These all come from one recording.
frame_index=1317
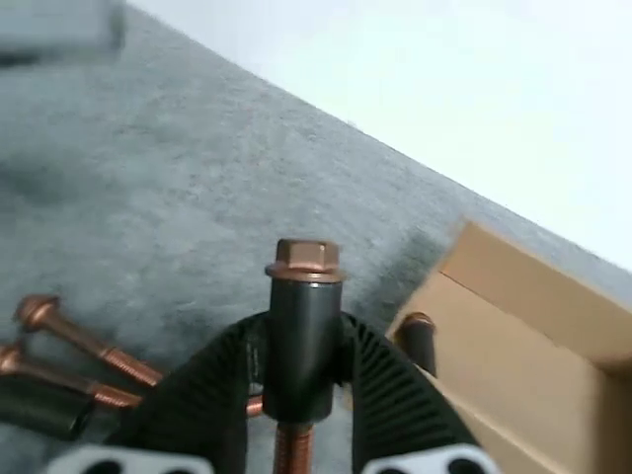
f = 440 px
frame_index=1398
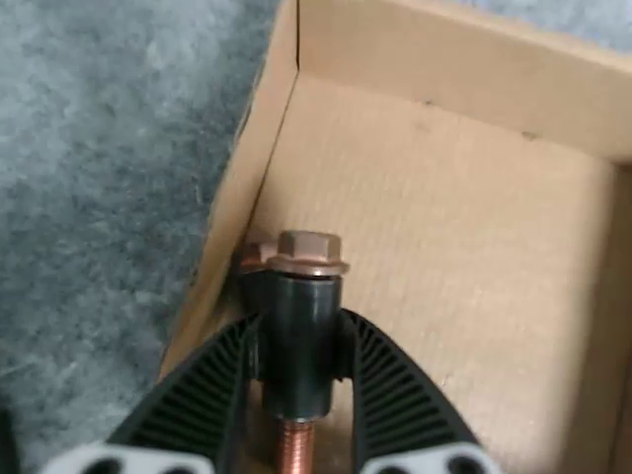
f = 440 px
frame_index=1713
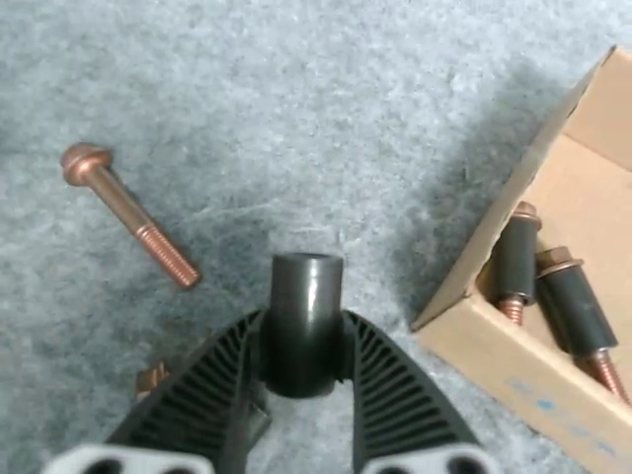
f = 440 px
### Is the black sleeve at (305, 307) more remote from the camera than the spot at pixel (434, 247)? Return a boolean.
False

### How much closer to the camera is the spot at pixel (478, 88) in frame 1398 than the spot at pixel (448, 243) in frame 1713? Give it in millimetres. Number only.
40

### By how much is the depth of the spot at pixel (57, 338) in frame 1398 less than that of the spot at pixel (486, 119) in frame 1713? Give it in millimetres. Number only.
76

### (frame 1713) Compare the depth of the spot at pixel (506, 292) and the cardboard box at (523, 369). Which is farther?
spot at pixel (506, 292)

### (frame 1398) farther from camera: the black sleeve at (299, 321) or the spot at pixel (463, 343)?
spot at pixel (463, 343)

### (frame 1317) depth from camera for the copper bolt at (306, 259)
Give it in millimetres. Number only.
117

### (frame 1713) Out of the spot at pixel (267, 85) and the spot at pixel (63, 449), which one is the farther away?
spot at pixel (267, 85)

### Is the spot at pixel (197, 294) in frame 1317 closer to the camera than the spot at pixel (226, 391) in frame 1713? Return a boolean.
False

